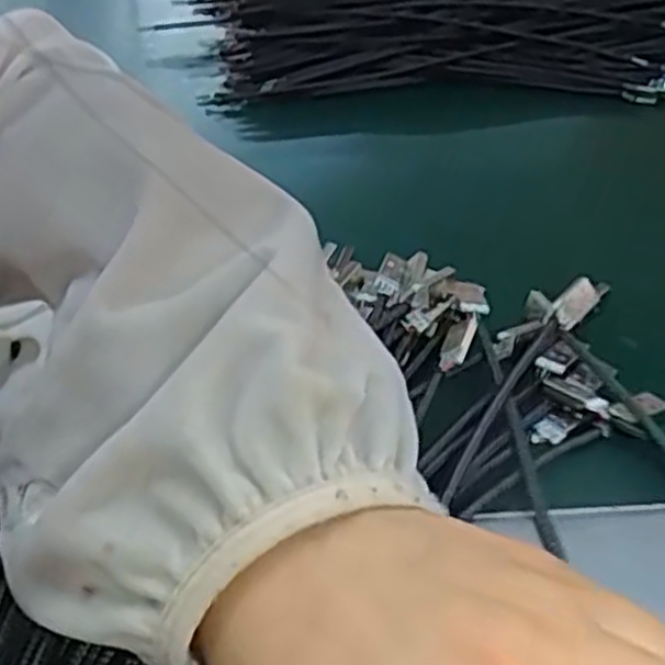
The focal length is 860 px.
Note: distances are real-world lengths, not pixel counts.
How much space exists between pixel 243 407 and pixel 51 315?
0.306 ft

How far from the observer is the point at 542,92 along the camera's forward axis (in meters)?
0.506

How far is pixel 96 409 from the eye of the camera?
227 millimetres

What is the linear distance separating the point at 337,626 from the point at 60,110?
0.586 feet

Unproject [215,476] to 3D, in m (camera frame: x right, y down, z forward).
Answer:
(-0.026, 0.033, 0.195)

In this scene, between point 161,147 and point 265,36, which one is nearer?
point 161,147

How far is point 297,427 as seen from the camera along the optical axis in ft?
0.661

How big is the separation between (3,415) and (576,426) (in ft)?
0.609

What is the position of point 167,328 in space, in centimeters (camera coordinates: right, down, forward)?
(-4.3, -0.1, 22.4)

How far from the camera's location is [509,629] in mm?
175

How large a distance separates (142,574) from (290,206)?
0.131 m

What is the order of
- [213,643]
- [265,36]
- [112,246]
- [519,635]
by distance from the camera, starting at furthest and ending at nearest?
[265,36] → [112,246] → [213,643] → [519,635]

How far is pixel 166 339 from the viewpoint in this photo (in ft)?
0.730

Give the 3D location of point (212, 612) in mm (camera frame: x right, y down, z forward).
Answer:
(-27, 62, 194)

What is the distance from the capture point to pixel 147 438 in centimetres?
19.8

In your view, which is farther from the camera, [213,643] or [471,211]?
[471,211]

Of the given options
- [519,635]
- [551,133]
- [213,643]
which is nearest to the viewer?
[519,635]

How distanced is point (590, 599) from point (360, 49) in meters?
0.435

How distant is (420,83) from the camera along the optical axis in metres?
0.536

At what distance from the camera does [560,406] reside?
29.9cm

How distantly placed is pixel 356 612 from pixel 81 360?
0.100 meters

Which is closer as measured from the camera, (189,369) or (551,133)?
(189,369)

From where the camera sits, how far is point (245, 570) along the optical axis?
0.628 ft
